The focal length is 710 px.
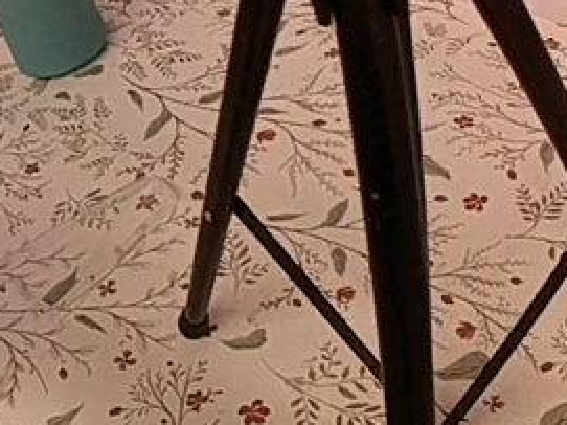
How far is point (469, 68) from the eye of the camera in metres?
0.563

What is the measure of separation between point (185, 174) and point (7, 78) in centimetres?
28.7

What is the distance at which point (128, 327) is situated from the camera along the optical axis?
0.446 m

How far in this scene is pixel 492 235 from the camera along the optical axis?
1.457 ft

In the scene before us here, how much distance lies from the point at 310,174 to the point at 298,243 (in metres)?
0.064

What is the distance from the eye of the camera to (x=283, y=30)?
2.119 feet

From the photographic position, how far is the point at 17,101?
65.8 centimetres

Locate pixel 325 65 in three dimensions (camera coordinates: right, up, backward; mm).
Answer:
(36, 123, -596)

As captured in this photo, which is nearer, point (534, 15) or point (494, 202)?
point (494, 202)

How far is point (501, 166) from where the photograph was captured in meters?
0.483

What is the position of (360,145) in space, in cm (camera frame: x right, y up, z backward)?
(1.7, 1.4, -15.2)

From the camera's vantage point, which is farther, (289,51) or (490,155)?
(289,51)

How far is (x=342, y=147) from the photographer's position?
526 millimetres

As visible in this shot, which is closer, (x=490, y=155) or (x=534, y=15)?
(x=490, y=155)

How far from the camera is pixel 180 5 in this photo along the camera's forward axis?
0.718 metres

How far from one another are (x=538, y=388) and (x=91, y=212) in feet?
1.118

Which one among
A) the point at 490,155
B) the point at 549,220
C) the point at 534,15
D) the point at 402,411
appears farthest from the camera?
the point at 534,15

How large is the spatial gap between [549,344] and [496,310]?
38mm

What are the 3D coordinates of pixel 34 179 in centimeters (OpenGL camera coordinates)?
(-20.6, 2.8, -56.8)

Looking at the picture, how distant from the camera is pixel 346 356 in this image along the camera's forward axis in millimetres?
404

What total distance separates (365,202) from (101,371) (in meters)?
0.316

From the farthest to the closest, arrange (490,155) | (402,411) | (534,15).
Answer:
(534,15) > (490,155) > (402,411)
